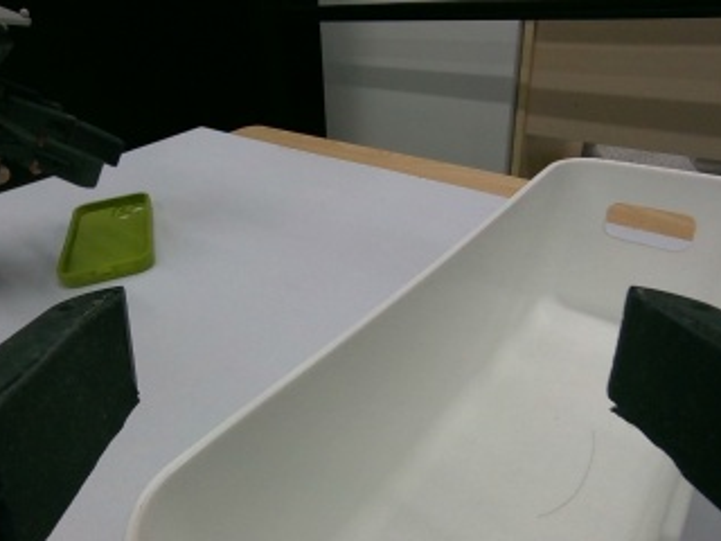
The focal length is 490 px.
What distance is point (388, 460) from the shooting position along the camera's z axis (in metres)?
0.21

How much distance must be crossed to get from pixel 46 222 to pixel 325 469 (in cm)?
45.7

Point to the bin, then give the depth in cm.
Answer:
(390, 373), 18.8 cm

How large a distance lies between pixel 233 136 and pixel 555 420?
593 mm

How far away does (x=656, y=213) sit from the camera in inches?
17.95

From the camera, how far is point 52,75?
2.941 ft

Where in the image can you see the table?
[300,226]

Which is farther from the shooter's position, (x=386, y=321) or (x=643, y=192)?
(x=643, y=192)

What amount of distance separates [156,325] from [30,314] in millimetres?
105

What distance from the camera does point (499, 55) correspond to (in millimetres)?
1344

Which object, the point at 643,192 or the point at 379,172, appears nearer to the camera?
the point at 643,192

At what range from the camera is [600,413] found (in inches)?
9.57

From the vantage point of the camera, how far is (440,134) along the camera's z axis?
1.53 meters

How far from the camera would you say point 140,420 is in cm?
25.2

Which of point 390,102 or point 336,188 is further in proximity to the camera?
point 390,102

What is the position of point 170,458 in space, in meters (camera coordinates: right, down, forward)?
(-0.093, 0.092, 0.232)

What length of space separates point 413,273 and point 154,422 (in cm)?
19.8

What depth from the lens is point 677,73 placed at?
120.1cm

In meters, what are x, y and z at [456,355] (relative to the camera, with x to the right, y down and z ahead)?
(0.045, 0.040, 0.234)
